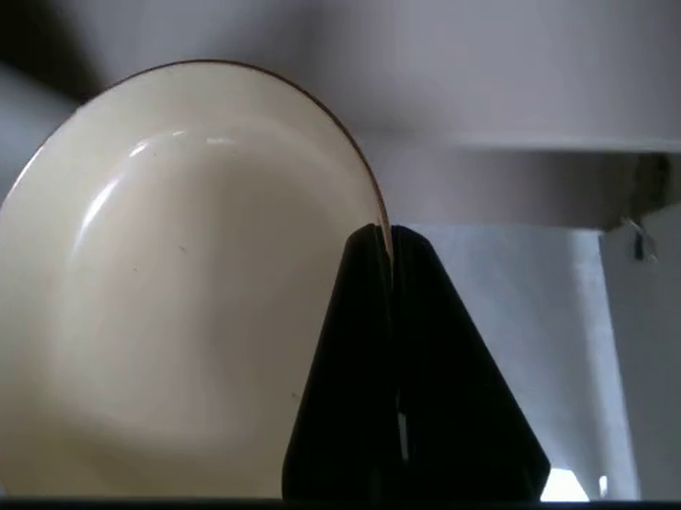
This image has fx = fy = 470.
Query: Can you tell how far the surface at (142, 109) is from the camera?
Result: Approx. 17.6 centimetres
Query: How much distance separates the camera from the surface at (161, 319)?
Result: Approx. 17.9 centimetres
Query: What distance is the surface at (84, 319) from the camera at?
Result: Approx. 18.1 centimetres
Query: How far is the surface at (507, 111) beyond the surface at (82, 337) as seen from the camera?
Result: Approx. 8.7 centimetres
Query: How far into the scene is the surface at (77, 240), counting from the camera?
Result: Approx. 18.5 centimetres
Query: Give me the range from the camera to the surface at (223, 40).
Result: Approx. 31.8 centimetres
